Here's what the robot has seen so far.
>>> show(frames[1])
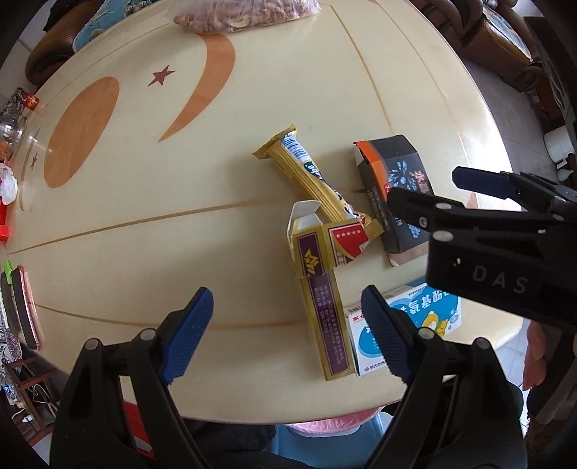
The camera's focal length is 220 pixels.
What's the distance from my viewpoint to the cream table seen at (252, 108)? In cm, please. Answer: 18.7 centimetres
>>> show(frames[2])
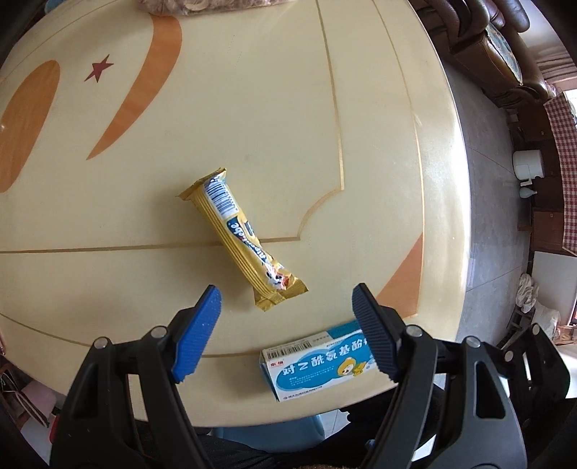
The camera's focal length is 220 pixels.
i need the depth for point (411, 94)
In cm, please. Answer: 19.8 centimetres
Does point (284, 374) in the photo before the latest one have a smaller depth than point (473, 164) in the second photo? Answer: Yep
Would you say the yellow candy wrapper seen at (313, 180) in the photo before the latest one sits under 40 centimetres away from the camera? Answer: Yep
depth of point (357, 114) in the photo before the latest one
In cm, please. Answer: 18.6 centimetres
